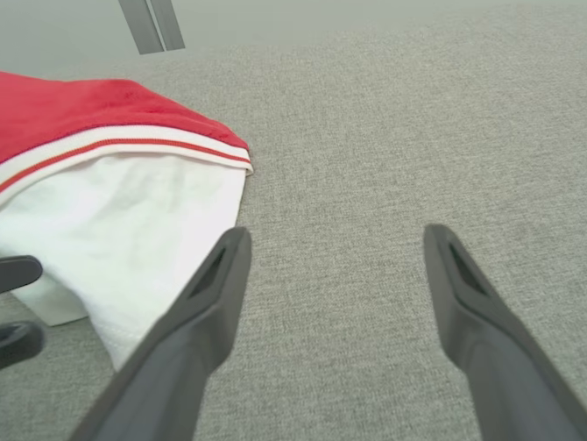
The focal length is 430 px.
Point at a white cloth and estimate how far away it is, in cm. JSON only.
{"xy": [120, 220], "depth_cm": 18.2}
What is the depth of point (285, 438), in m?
0.145
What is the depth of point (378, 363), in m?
0.159
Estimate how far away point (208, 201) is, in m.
0.209
